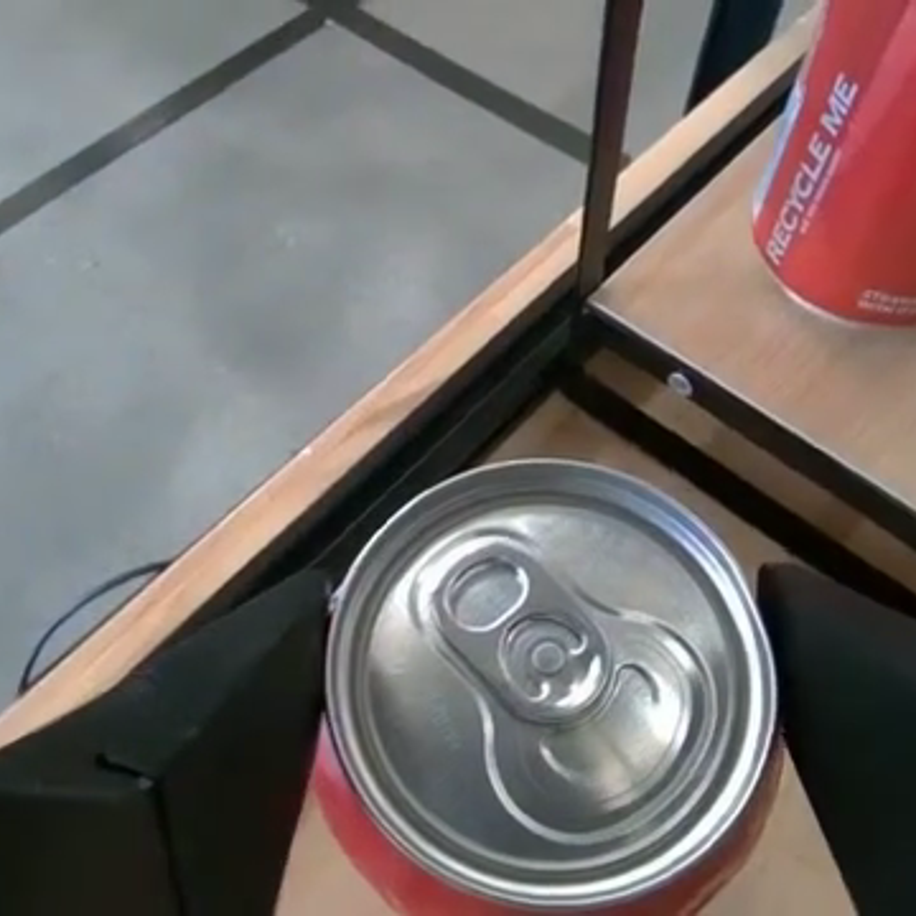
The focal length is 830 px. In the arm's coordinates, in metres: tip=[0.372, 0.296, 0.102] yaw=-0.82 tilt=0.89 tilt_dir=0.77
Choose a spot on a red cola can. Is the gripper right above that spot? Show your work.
Red cola can: at (550, 754)
Spot straight below the gripper: (550, 608)
Error right in the picture ~ -0.001 m
Error up in the picture ~ -0.020 m
Picture right, in the arm's axes = (cos(yaw), sin(yaw)) = (cos(-0.82), sin(-0.82)) = (0.682, -0.731)
Picture up, in the arm's axes = (-sin(yaw), cos(yaw)) = (0.731, 0.682)
Move = error right * picture right + error up * picture up = -0.001 * (0.682, -0.731) + (-0.020) * (0.731, 0.682) = (-0.015, -0.013) m
Target = tip + move = (0.372, 0.296) + (-0.015, -0.013) = (0.357, 0.283) m
Length of the move = sqrt((-0.015)**2 + (-0.013)**2) = 0.01985 m
Lined up (within 0.02 m)? 0.01985 < 0.02, so yes
